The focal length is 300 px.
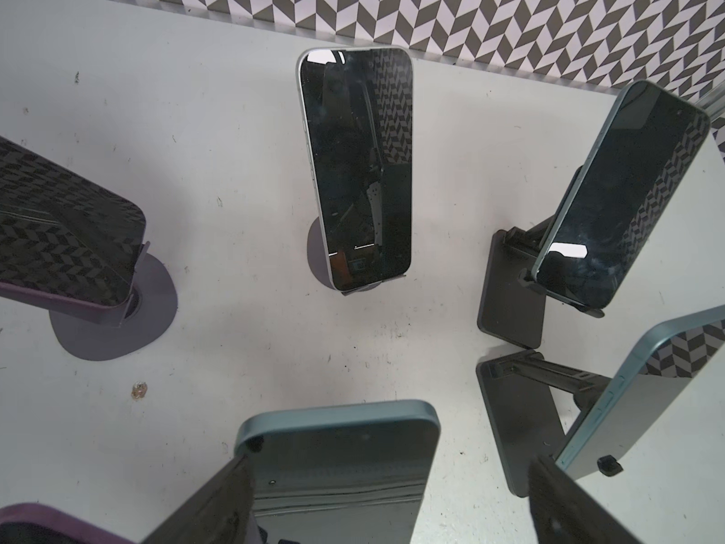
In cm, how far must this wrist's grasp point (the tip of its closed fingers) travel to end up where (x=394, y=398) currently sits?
18.8

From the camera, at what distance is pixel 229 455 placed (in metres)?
0.234

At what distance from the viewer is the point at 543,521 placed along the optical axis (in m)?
0.072

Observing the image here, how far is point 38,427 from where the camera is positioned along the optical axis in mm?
222

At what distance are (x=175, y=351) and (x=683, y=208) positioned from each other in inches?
26.61

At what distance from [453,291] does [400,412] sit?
0.234 meters

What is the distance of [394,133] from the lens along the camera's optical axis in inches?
8.54

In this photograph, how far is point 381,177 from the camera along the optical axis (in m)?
0.227

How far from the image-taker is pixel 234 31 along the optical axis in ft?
1.254

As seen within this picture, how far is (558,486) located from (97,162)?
1.293 feet

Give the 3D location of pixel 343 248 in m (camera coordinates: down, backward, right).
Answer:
(-0.016, -0.242, -0.014)

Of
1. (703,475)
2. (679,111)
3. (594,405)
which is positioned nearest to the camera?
(594,405)

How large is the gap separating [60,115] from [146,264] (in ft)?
0.539

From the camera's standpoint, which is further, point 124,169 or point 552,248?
point 124,169

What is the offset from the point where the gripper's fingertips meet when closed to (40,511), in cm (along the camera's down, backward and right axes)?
(1.8, -1.1, -11.2)

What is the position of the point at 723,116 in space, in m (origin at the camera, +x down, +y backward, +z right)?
(-0.268, -0.535, 0.653)

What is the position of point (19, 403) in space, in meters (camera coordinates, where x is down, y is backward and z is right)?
(0.088, -0.225, -0.245)

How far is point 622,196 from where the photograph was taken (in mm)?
231

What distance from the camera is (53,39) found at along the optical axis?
334mm

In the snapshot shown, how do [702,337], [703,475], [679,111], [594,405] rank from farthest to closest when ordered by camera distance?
[703,475], [679,111], [594,405], [702,337]

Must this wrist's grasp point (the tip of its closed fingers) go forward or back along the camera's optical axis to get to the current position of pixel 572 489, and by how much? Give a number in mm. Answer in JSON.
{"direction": "back", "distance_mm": 24}

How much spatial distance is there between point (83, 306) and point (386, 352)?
0.717ft

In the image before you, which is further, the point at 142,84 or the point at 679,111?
the point at 142,84

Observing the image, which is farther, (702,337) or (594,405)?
(594,405)

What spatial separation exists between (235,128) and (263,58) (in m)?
0.101

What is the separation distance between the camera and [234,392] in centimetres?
25.0

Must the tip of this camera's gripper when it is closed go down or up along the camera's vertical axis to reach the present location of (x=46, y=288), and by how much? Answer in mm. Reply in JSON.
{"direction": "up", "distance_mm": 47}
